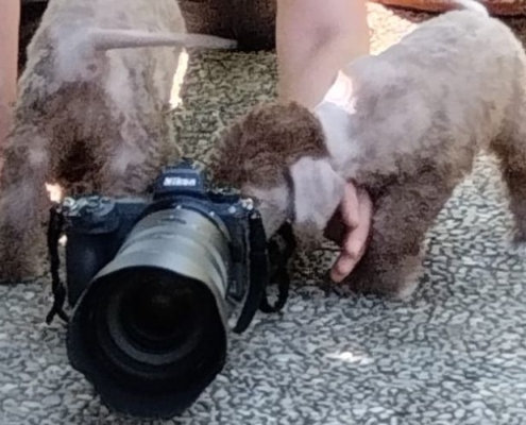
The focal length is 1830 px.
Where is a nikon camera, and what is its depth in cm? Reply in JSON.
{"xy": [160, 288], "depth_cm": 112.4}
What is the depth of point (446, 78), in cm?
129.9
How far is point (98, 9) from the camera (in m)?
1.318
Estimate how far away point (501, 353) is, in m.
1.242
